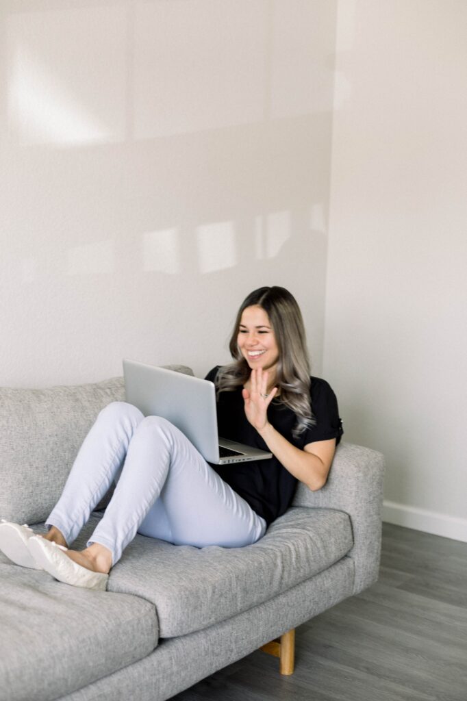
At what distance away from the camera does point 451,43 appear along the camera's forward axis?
360cm

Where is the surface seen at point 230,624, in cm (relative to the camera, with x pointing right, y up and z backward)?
(-1, -71, -207)

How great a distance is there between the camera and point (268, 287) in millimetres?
2596

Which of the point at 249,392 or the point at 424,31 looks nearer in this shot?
the point at 249,392

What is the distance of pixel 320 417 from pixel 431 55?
2024mm

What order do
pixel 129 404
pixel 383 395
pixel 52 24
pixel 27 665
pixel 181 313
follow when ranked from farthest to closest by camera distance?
pixel 383 395, pixel 181 313, pixel 52 24, pixel 129 404, pixel 27 665

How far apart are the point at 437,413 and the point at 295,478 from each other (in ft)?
4.61

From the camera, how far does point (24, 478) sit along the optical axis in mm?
2277

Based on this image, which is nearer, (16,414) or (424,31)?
(16,414)

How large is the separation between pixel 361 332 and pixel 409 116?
1059 millimetres

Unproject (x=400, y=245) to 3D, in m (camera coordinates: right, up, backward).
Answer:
(0.80, 0.50, -3.86)

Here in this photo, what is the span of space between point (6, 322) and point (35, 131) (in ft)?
2.12

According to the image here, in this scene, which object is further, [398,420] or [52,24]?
[398,420]

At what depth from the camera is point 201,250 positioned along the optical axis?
11.2 ft

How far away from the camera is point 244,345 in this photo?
8.53 ft

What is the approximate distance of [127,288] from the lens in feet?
10.1

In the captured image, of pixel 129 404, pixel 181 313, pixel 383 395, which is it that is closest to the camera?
pixel 129 404

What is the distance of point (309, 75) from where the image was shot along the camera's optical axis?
12.8 feet

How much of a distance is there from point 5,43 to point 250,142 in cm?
133

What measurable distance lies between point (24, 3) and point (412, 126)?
1908 mm

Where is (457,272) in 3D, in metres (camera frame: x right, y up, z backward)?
(1.02, 0.35, -3.66)

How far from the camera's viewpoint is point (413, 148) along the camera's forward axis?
3.77 meters

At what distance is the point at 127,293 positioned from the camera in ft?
10.1
